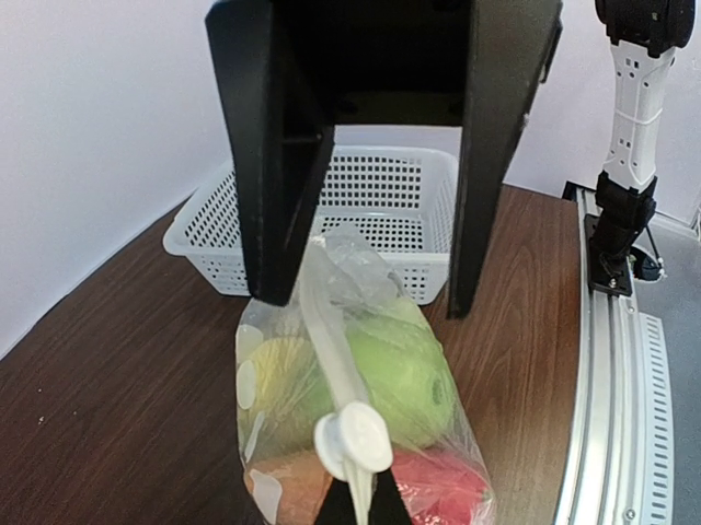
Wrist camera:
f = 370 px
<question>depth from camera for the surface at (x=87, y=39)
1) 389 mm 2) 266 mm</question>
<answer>1)</answer>
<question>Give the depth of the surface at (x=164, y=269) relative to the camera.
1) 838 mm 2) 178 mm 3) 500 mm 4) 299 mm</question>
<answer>3)</answer>
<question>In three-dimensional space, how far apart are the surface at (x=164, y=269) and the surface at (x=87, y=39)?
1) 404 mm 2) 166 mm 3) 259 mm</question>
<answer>1)</answer>
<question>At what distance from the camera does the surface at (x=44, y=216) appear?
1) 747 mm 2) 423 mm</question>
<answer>2)</answer>
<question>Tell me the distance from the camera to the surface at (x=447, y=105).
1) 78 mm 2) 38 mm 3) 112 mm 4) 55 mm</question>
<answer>3)</answer>
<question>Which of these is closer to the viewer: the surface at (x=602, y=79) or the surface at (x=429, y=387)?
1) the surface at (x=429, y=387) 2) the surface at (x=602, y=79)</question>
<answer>1)</answer>
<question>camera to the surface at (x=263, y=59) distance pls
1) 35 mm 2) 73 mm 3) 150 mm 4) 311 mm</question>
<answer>2)</answer>
